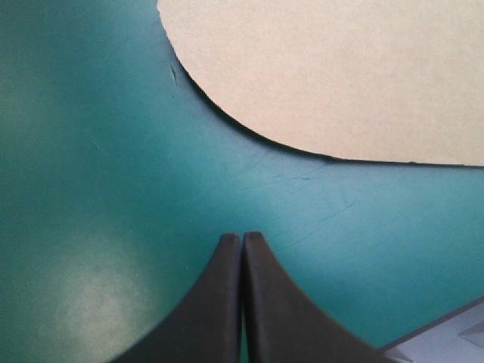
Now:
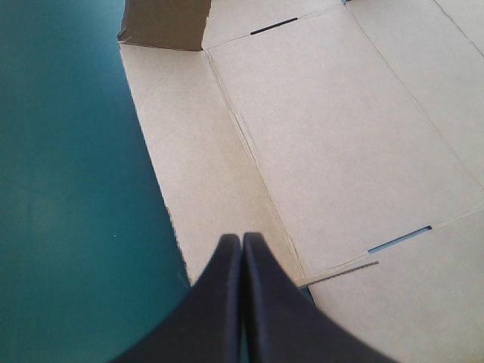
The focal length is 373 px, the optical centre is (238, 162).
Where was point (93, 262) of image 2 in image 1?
out of view
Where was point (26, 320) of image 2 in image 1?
out of view
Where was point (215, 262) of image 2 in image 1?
on the gripper
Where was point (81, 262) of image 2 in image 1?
out of view
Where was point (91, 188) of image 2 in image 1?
out of view
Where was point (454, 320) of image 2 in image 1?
out of view
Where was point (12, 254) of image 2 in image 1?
out of view
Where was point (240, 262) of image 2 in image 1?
on the gripper
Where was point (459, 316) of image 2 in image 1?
out of view
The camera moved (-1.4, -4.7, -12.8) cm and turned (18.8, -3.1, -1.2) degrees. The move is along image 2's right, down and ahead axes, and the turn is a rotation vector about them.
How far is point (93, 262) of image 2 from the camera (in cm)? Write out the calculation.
Same point in image 1: out of view, so can't triangulate
Depth ≈ 32.6 cm
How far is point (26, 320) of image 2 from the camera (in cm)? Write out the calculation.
Same point in image 1: out of view, so can't triangulate
Depth ≈ 30.8 cm
